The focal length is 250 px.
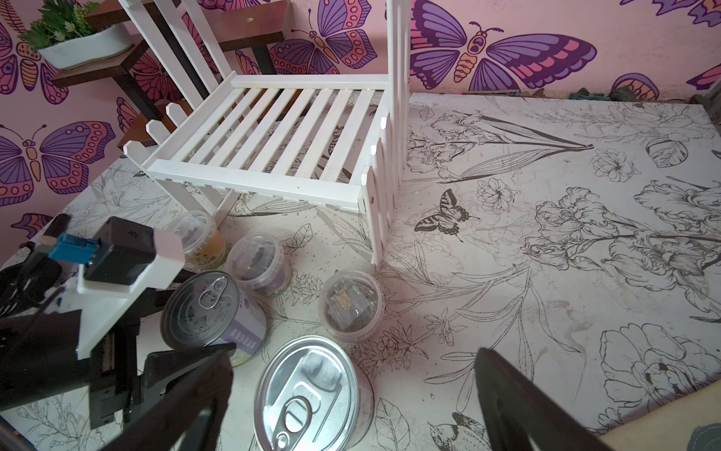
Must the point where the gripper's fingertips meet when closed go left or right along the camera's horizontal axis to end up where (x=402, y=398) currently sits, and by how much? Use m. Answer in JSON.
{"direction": "right", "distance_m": 0.050}

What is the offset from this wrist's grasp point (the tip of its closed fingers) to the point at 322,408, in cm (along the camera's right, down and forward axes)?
(-2.2, 6.7, 7.6)

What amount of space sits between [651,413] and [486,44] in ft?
1.783

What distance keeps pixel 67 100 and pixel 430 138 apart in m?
0.793

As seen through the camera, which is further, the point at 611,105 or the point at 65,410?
the point at 611,105

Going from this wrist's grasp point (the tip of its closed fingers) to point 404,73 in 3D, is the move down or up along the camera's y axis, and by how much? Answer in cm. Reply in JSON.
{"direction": "up", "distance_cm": 21.3}

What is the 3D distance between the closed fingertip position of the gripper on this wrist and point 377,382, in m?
0.216

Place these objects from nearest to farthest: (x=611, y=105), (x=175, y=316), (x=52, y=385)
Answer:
1. (x=52, y=385)
2. (x=175, y=316)
3. (x=611, y=105)

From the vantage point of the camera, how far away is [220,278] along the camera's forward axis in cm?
26.4

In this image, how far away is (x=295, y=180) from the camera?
0.260 m

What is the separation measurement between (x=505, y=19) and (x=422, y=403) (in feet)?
1.904

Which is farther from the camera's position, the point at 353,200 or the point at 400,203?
the point at 400,203

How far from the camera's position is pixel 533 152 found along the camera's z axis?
41.5cm

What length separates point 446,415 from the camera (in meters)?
0.252

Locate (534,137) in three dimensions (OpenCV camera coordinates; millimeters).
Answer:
(308, -134, 432)

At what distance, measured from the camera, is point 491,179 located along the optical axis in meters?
0.399

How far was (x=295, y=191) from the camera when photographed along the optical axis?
0.825ft

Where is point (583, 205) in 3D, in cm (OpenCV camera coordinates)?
(31.8, -2.1, 35.1)

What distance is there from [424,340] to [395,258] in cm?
10.3

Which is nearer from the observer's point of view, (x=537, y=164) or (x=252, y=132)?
(x=252, y=132)

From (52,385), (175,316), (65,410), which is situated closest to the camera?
(52,385)

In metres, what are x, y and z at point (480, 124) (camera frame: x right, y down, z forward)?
(0.234, -0.168, 0.470)

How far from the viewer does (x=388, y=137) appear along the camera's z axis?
27.0cm

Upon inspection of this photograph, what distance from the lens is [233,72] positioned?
16.09 inches

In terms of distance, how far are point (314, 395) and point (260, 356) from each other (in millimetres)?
166

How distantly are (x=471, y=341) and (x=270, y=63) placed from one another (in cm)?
60.1

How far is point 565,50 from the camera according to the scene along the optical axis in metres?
0.455
